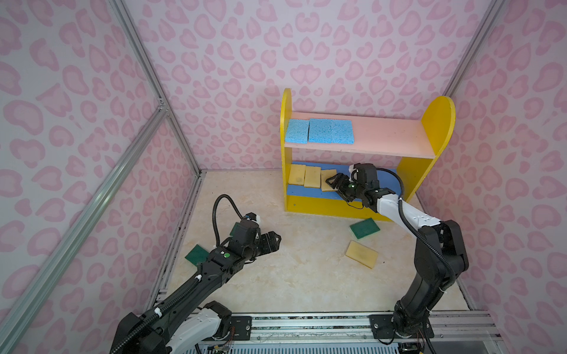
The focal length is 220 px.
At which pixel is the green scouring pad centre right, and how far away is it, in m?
(360, 229), 0.980 m
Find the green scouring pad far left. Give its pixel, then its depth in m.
(197, 253), 0.899 m
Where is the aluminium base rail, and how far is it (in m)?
(350, 329), 0.752 m
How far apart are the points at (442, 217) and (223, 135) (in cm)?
110.7
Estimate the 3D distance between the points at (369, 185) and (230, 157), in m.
0.775
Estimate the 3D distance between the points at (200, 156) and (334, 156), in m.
0.727
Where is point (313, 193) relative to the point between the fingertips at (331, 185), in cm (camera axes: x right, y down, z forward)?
-7.5, 3.6, 1.3
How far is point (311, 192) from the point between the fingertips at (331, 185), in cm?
9.3
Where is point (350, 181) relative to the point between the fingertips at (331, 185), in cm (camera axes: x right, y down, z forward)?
5.5, -1.1, -9.7
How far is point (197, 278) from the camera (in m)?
0.508
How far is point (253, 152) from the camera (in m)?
1.177
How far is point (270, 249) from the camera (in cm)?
71.7
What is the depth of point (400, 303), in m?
0.665
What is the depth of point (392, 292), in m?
0.832
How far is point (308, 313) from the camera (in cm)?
78.5
